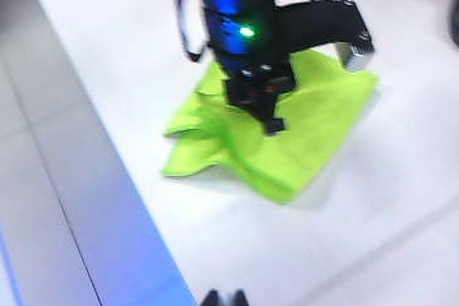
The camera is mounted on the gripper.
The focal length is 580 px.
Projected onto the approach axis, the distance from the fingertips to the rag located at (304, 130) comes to 36.0 centimetres.
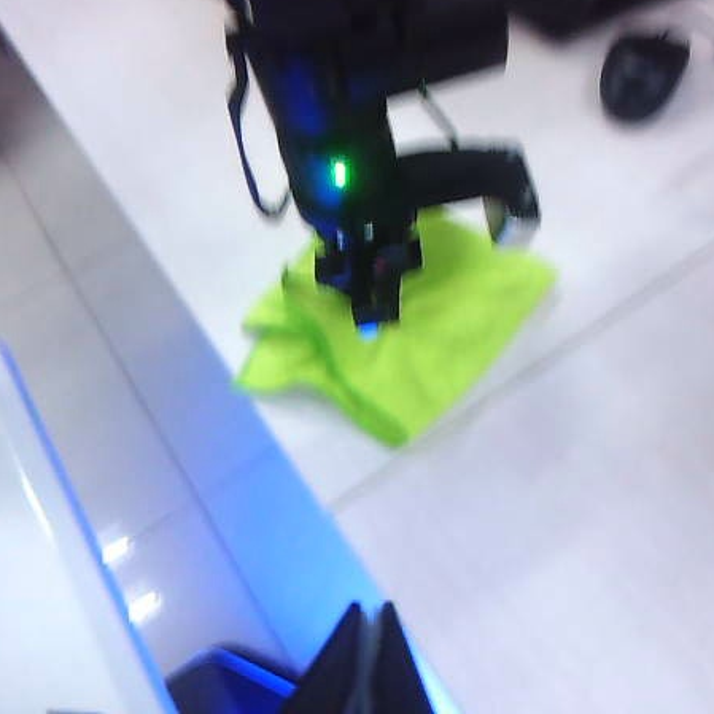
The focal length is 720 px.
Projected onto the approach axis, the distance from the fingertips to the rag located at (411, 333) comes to 32.5 centimetres.
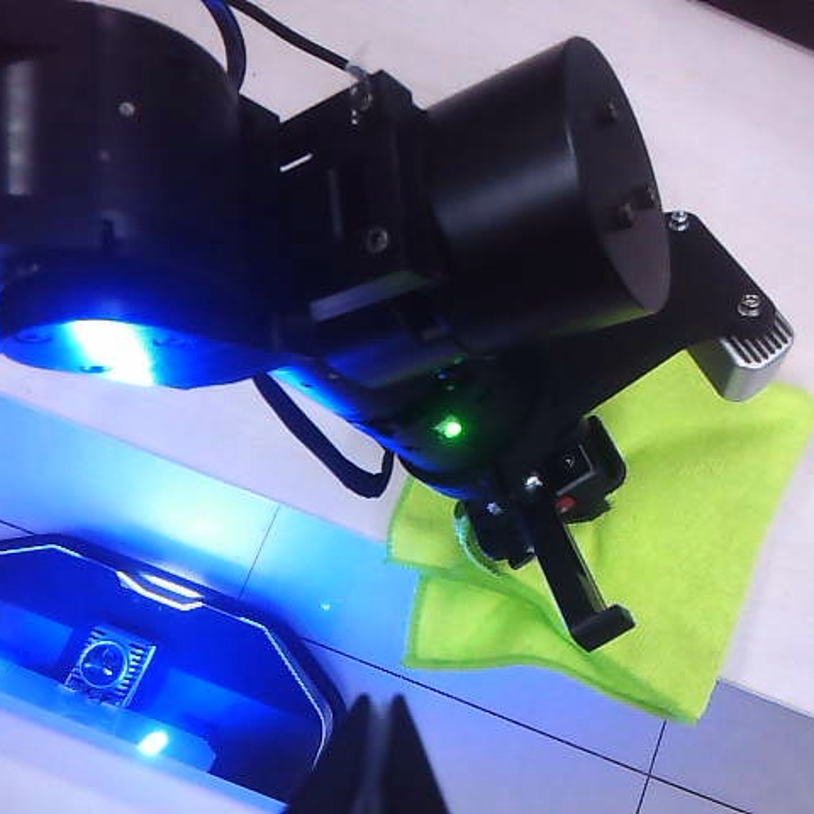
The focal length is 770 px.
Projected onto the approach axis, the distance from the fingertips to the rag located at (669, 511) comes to 20.7 centimetres.
